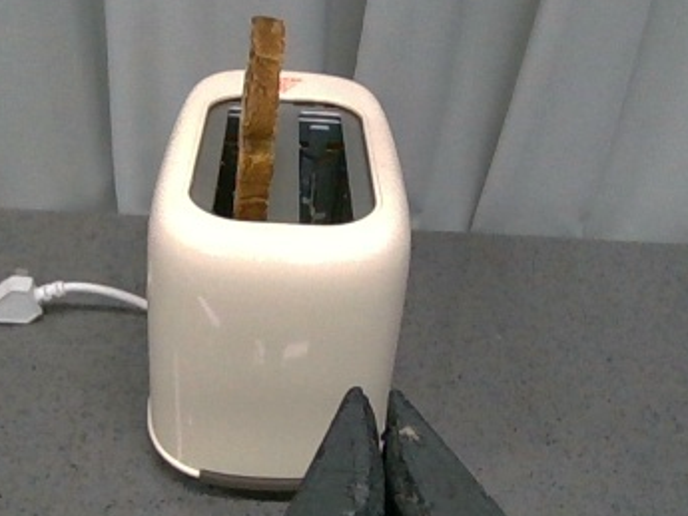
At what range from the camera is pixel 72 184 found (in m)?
0.68

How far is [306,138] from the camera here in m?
0.49

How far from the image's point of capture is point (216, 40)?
1.984 feet

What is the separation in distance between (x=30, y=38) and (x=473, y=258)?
0.40 m

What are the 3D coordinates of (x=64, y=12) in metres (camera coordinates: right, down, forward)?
(-0.212, -0.187, 0.594)

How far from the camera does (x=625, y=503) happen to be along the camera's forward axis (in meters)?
0.47

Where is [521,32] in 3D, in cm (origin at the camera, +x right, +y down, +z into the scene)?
(13.5, -17.2, 62.1)

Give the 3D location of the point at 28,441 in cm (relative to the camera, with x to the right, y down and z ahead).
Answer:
(-18.6, 10.8, 45.5)

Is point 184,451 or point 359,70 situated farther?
point 359,70

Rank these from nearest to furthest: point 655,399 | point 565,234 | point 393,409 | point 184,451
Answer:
point 393,409 → point 184,451 → point 655,399 → point 565,234

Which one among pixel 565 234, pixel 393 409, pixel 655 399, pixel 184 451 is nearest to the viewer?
pixel 393 409

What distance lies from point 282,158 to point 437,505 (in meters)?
0.36

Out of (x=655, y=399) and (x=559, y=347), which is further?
(x=559, y=347)

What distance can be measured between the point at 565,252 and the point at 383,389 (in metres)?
0.33

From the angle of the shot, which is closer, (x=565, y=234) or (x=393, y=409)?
(x=393, y=409)

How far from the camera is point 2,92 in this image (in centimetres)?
62.3

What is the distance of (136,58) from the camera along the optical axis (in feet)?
2.00

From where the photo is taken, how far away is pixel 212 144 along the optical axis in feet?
1.42

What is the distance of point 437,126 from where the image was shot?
0.66m

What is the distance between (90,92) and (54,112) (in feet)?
0.11

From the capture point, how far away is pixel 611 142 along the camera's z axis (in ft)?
2.20

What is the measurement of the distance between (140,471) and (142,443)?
0.02 metres

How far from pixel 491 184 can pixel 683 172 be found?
0.16 m
